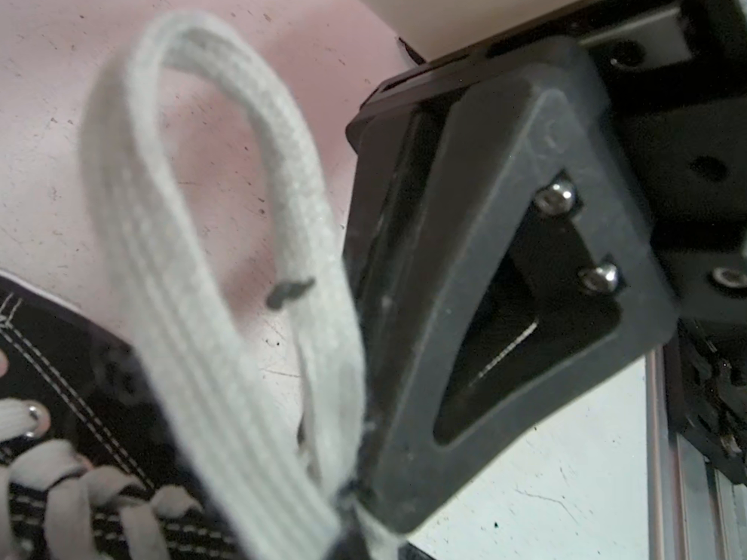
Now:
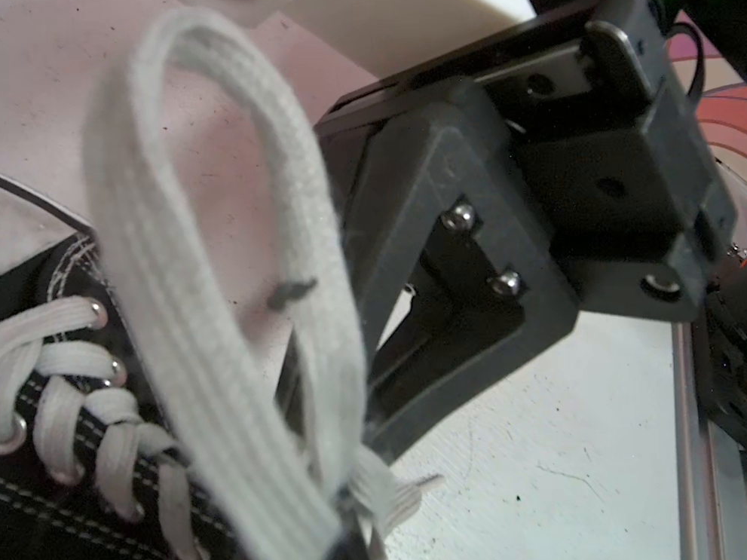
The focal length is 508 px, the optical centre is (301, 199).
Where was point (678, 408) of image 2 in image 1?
[649, 423]
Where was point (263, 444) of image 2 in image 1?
moved
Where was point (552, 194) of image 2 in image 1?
moved
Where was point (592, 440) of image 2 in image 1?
[567, 459]
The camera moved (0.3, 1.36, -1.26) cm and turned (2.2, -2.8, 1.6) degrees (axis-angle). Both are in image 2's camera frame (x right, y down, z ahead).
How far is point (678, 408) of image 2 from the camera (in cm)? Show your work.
In image 1: (649, 423)
Lens distortion: small, but non-square pixels can throw off triangulation
Estimated depth ≈ 29.2 cm
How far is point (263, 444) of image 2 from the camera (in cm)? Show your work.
In image 1: it moved, so can't triangulate
Estimated depth ≈ 6.9 cm
